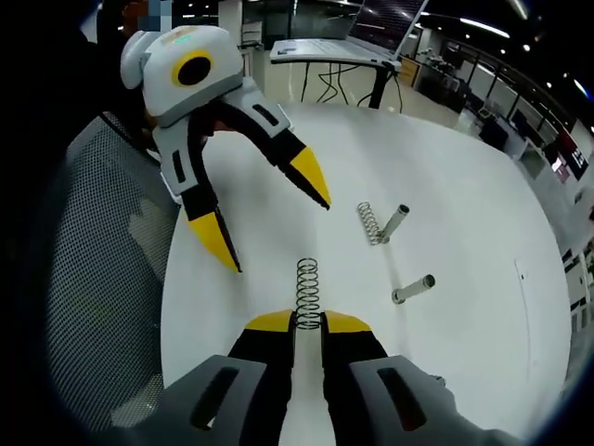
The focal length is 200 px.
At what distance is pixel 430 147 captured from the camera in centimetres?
35.1

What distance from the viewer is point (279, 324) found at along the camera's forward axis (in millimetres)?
90

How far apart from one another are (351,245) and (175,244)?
206 mm

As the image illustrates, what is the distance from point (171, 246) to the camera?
0.197m

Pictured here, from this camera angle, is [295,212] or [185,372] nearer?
[185,372]

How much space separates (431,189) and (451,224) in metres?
0.070

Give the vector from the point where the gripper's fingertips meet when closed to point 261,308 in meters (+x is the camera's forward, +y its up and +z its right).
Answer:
(0.046, -0.014, -0.045)

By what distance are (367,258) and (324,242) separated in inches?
1.99

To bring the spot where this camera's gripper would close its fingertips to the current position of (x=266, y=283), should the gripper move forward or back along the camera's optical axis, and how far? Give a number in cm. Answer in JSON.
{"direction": "forward", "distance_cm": 5.9}

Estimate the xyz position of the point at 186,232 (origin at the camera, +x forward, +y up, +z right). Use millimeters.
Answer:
(208, -7, -143)

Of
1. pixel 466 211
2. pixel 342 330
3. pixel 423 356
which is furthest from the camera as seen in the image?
pixel 466 211

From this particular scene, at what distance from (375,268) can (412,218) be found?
0.320 ft

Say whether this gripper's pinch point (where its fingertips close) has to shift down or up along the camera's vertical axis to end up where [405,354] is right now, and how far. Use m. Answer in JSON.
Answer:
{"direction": "down", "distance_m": 0.067}

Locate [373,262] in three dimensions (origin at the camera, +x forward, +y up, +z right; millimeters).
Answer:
(203, -38, 75)

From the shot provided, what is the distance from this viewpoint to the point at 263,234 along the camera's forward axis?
0.213m

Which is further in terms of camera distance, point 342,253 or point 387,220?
point 387,220

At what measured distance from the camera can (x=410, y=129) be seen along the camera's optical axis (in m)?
0.383

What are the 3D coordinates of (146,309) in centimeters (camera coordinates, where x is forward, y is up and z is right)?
(15.7, -9.5, -18.3)

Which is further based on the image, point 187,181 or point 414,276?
point 414,276

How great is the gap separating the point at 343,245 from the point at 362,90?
131.09 inches

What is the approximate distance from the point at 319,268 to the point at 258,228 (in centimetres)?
8.2

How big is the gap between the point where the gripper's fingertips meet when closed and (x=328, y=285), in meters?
0.065

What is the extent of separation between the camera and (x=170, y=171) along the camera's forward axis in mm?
115

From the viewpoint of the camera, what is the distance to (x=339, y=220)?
22.9 centimetres

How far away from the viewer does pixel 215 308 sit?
167 millimetres

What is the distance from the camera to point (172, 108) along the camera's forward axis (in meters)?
0.094

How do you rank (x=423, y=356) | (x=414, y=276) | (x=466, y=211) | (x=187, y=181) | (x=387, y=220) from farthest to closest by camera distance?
(x=466, y=211)
(x=387, y=220)
(x=414, y=276)
(x=423, y=356)
(x=187, y=181)
